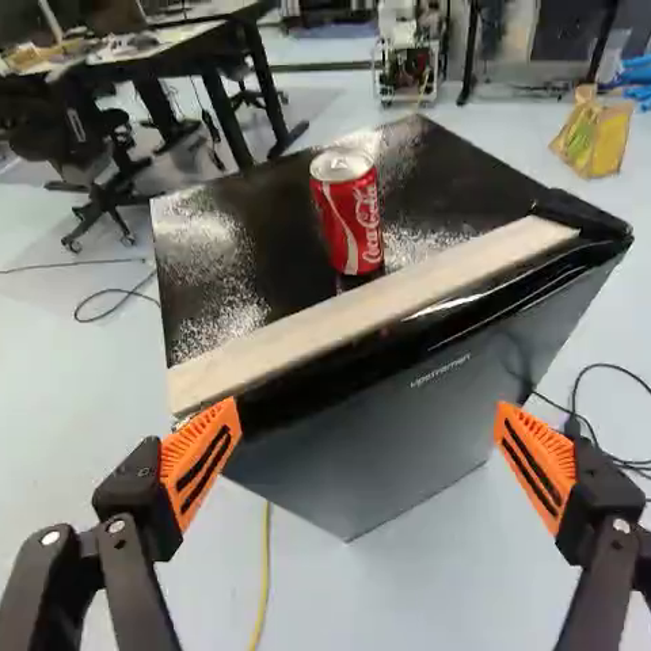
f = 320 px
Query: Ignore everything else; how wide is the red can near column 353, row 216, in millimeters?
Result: 55 mm
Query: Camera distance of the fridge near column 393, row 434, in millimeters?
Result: 413 mm
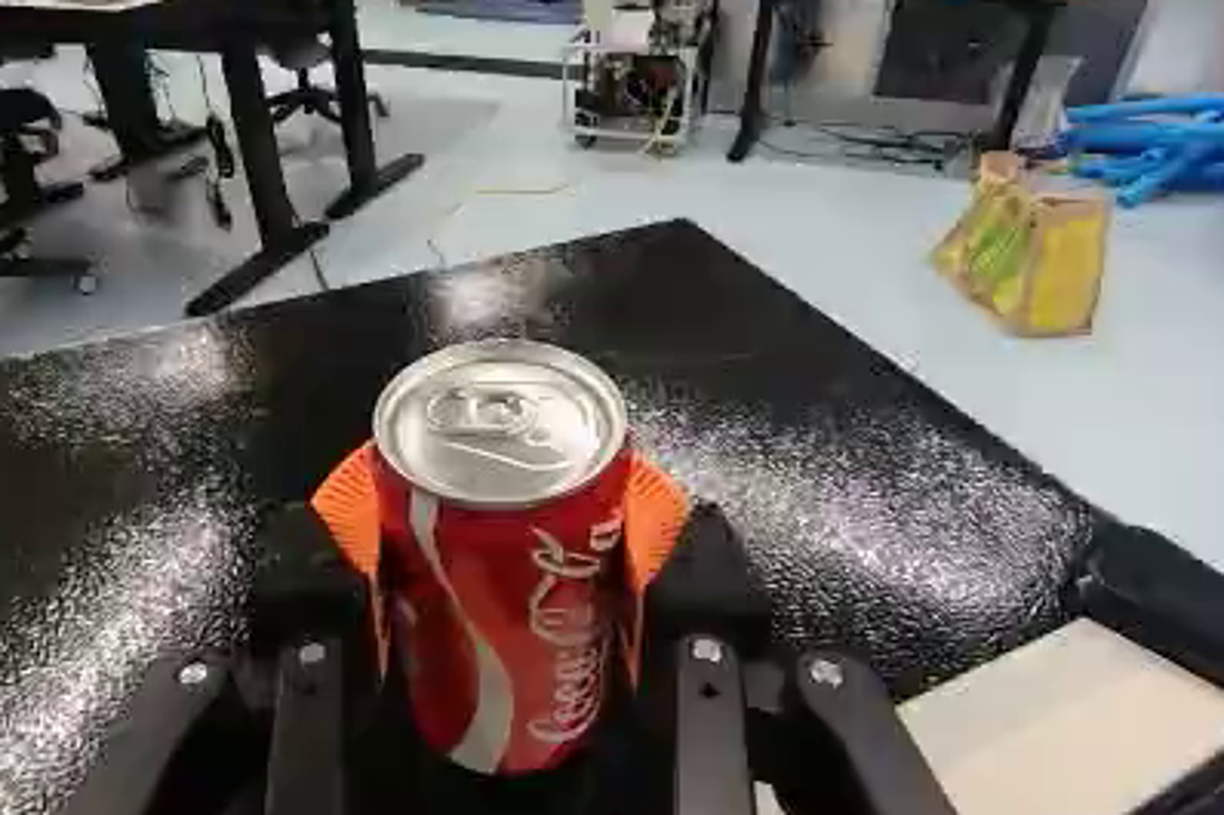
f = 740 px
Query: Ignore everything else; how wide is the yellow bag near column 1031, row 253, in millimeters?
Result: 418 mm
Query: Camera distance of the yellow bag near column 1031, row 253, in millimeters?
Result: 1771 mm
